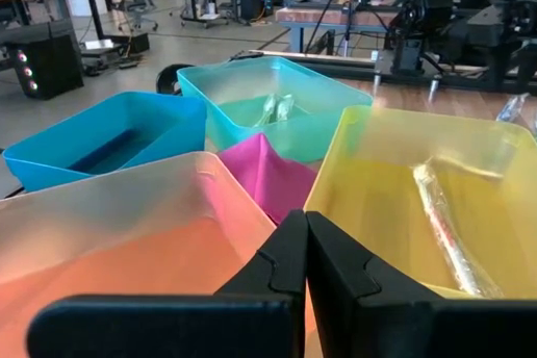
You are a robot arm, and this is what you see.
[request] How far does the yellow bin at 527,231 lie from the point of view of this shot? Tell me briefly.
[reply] I'd estimate 32.7 centimetres.
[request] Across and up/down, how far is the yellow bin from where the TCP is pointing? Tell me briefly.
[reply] Shift it 23.8 centimetres to the right and 11.0 centimetres down.
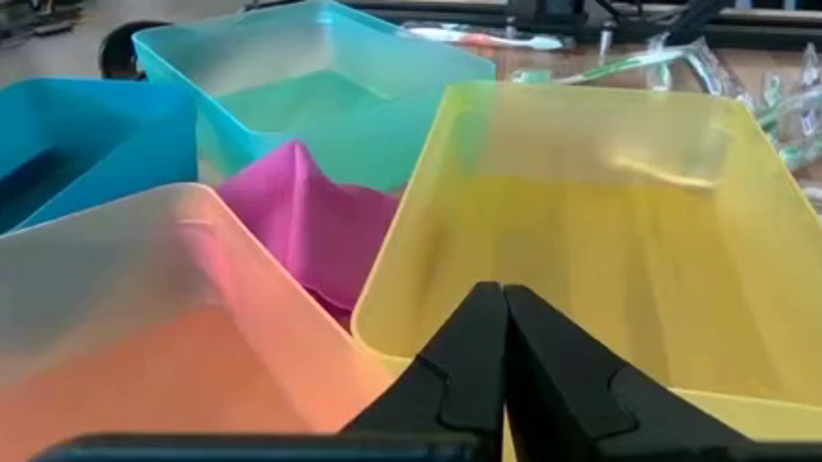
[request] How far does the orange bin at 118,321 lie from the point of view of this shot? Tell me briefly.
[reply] I'd estimate 32.0 centimetres.
